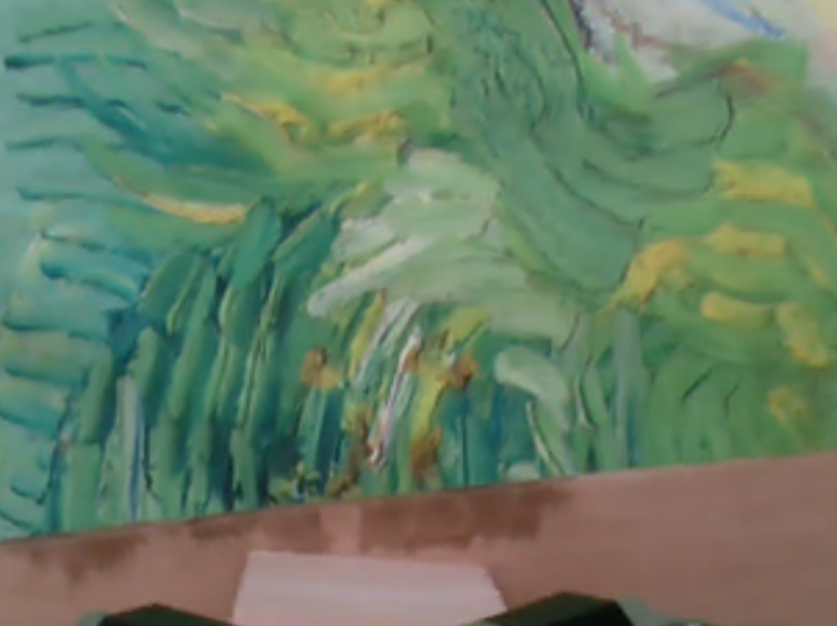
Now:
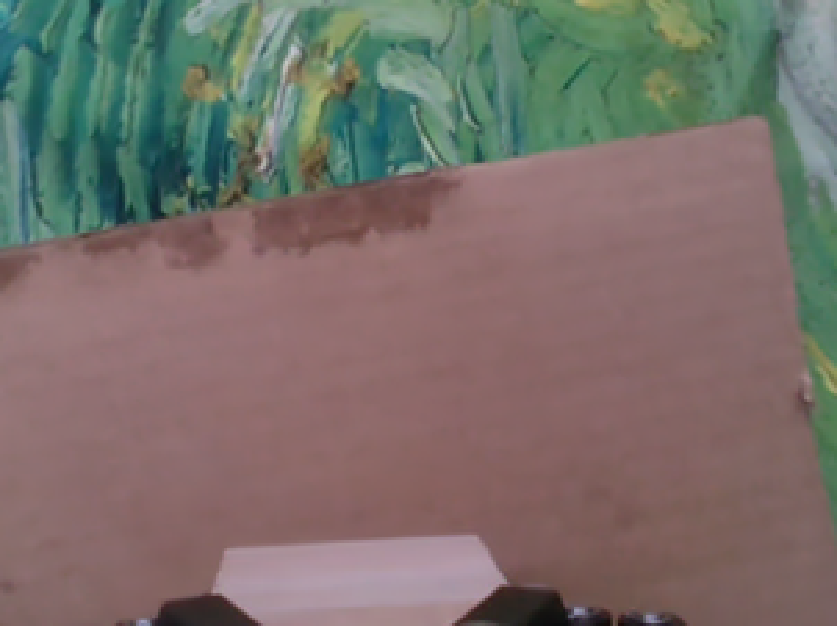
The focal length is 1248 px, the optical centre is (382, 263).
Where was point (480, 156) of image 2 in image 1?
[593, 460]
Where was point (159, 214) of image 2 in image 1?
[266, 496]
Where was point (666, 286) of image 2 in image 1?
[773, 614]
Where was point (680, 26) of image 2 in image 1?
[809, 343]
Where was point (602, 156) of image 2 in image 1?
[718, 475]
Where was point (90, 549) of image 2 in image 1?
out of view
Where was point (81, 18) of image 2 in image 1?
[207, 298]
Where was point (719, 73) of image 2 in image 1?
out of view
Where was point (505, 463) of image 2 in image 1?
out of view
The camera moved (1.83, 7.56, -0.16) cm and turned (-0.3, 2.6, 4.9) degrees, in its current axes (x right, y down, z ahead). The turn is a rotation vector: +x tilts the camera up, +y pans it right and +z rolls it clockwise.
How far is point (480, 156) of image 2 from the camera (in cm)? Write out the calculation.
Same point in image 1: (593, 460)
Lens distortion: small
Corrected for the turn = (593, 460) rotated by (0.3, -2.6, -4.9) degrees = (551, 436)
Parallax in y = 436 - 156 = 280 px
Pixels from centre = 436 - 263 = 173 px
Depth = (focal length · move down - pixels from centre · move ahead) / parallax = (1248 · 7.56 - 173 · (-0.16)) / 280 = (9434.88 - (-27.68)) / 280 = 9462.56 / 280 = 33.8 cm
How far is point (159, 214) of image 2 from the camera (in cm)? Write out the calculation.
Same point in image 1: (266, 496)
Lens distortion: small
Corrected for the turn = (266, 496) rotated by (0.3, -2.6, -4.9) degrees = (229, 502)
Parallax in y = 502 - 214 = 288 px
Pixels from centre = 502 - 263 = 239 px
Depth = (focal length · move down - pixels from centre · move ahead) / parallax = (1248 · 7.56 - 239 · (-0.16)) / 288 = (9434.88 - (-38.24)) / 288 = 9473.12 / 288 = 32.9 cm
